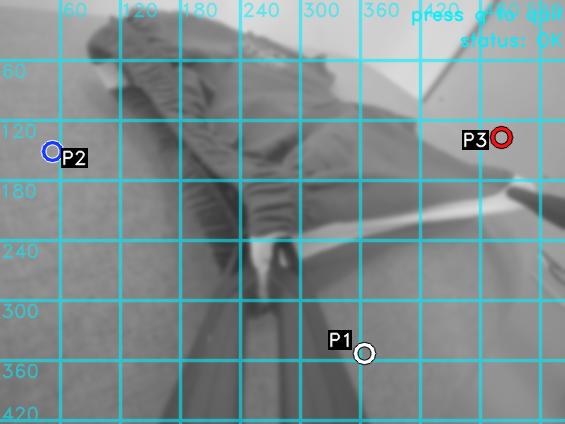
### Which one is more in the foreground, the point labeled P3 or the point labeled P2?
point labeled P2

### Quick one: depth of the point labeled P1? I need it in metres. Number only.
0.151

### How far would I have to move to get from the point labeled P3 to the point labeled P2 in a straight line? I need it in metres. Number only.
1.363

